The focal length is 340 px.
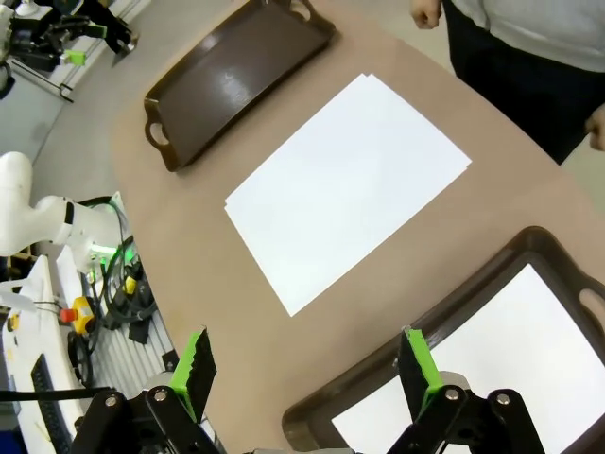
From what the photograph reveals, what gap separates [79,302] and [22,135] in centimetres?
380.7

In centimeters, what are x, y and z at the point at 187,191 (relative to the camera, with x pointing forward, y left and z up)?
(57.6, 20.6, 7.7)

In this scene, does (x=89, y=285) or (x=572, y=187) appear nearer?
(x=572, y=187)

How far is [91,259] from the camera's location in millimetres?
772

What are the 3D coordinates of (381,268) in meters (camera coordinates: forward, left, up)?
(0.405, -0.093, -0.040)

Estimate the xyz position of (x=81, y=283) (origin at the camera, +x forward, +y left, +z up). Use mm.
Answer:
(867, 669, -144)

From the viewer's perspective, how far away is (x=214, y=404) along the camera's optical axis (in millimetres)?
452

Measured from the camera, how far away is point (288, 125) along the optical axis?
51.8 cm

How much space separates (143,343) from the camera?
0.717 meters

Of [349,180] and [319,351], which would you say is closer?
[319,351]

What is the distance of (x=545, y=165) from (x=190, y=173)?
22.04 inches

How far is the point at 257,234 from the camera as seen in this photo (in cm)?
49.1

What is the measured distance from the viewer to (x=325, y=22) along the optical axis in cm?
51.2

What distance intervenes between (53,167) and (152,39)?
1.674 metres

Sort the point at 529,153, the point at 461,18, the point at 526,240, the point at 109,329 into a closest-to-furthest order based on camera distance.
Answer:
the point at 526,240 < the point at 529,153 < the point at 461,18 < the point at 109,329

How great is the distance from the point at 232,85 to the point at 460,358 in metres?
0.583

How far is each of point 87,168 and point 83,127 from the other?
0.642 m

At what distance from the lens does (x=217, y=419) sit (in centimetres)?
44.3

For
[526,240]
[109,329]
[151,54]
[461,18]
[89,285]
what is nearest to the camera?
[526,240]

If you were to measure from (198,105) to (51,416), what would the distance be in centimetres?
98.0

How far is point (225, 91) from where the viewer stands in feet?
1.960

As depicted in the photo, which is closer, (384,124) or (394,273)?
(394,273)

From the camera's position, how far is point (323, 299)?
0.426 meters
